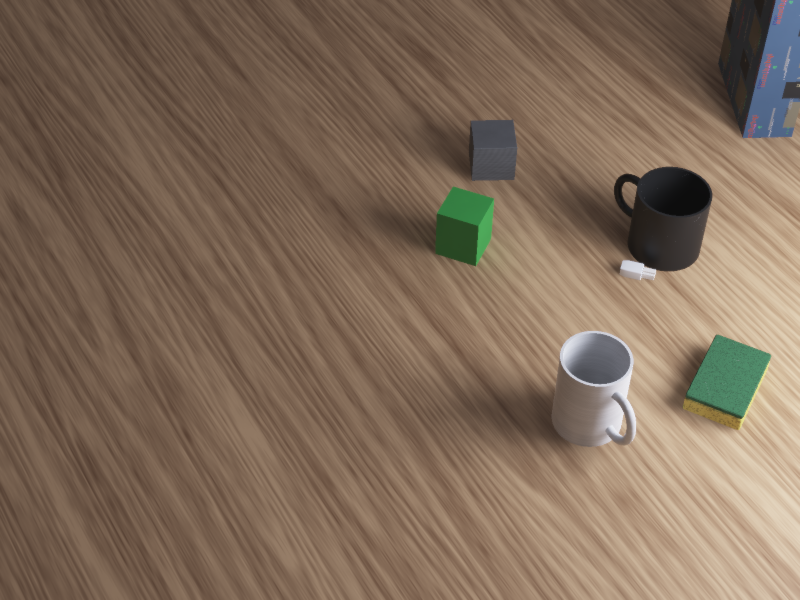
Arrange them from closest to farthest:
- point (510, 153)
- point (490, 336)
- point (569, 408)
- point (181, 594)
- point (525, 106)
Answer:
1. point (181, 594)
2. point (569, 408)
3. point (490, 336)
4. point (510, 153)
5. point (525, 106)

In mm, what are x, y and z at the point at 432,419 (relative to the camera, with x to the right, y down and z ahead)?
(35, 130, 1556)

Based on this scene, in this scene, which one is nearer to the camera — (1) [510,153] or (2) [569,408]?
(2) [569,408]

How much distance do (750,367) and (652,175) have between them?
0.886ft

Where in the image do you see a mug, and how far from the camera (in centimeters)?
[590, 403], 147.9 centimeters

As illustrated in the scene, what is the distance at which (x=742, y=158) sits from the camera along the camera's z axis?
1.850 metres

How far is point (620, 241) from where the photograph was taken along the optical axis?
1.745 m

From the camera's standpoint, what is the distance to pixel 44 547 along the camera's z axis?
144.1 cm

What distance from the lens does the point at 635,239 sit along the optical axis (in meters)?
1.708

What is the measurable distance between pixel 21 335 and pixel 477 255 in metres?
0.536

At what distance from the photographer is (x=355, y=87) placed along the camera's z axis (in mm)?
1942

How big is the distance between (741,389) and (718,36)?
67.1 cm

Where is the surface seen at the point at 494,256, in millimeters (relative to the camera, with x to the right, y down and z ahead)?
(114, -52, 1726)

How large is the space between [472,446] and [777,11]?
661 mm

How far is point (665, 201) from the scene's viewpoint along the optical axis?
174.3 centimetres

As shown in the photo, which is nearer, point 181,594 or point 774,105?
point 181,594

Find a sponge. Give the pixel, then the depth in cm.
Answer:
(727, 382), 156.1 cm

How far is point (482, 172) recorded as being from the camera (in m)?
1.807

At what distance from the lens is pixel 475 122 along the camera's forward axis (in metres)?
1.811
